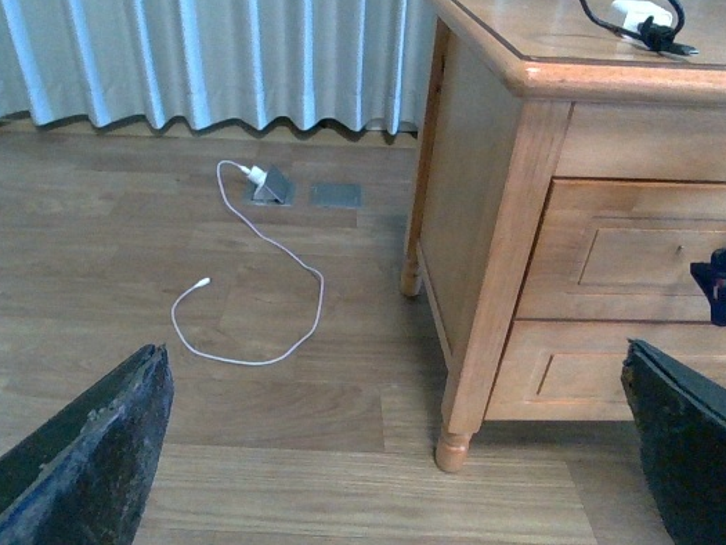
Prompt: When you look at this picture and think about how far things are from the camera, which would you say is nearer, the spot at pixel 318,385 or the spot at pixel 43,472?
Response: The spot at pixel 43,472.

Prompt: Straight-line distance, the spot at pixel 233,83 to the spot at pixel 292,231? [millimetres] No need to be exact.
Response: 613 millimetres.

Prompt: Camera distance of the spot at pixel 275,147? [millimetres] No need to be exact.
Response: 1545 millimetres.

